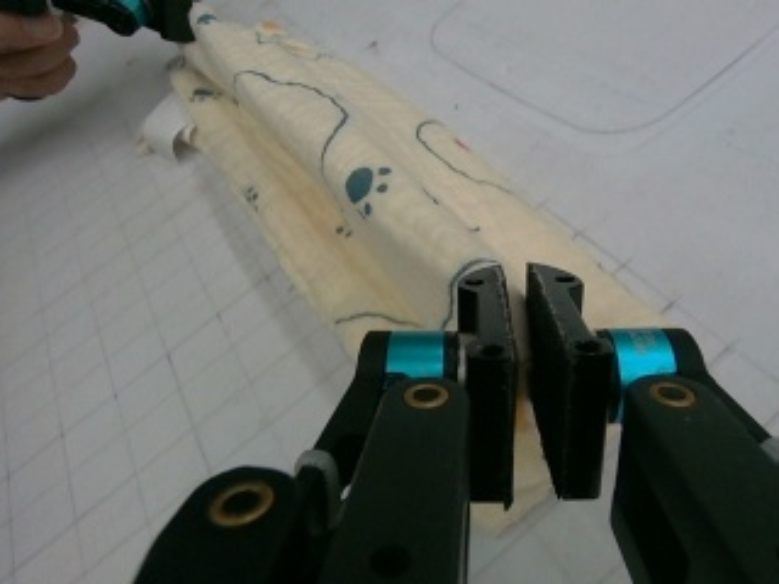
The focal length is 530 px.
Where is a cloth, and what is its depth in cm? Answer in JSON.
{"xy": [385, 212], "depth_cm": 12.9}
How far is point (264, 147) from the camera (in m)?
0.24
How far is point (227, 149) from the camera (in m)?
0.25
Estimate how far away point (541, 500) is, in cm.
13.4
